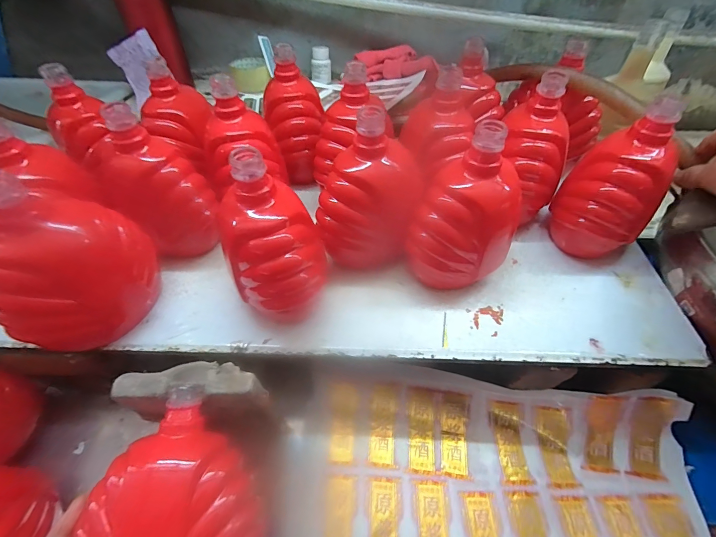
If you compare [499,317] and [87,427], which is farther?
[87,427]

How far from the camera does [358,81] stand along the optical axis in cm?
38.6

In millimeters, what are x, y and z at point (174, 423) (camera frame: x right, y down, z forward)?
(-148, 126, 279)

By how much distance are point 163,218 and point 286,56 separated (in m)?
0.251

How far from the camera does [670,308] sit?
1.174 feet

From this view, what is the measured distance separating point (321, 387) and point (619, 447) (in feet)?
1.117

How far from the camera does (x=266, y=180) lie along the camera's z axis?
0.280m

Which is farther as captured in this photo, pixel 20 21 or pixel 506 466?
pixel 20 21

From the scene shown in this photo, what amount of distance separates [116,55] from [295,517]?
2.500 ft

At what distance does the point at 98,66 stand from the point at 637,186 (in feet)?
3.621

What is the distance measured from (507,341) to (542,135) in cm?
22.5

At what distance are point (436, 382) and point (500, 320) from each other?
12.8 cm

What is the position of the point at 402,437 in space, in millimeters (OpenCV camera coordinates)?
(52, 197, 400)

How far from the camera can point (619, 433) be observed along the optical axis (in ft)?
1.240

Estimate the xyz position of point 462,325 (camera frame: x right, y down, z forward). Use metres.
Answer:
(0.106, 0.058, 0.350)

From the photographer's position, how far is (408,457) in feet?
1.276

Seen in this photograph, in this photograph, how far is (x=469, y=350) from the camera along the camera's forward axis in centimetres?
33.4

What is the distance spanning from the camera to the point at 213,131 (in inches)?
15.04

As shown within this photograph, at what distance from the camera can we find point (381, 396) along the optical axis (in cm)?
42.5

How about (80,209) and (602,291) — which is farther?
(602,291)

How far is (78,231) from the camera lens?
305 millimetres

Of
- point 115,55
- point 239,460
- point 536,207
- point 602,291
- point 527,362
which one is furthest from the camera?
point 115,55

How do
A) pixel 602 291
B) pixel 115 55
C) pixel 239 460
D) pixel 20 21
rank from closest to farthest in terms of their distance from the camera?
pixel 239 460 < pixel 602 291 < pixel 115 55 < pixel 20 21
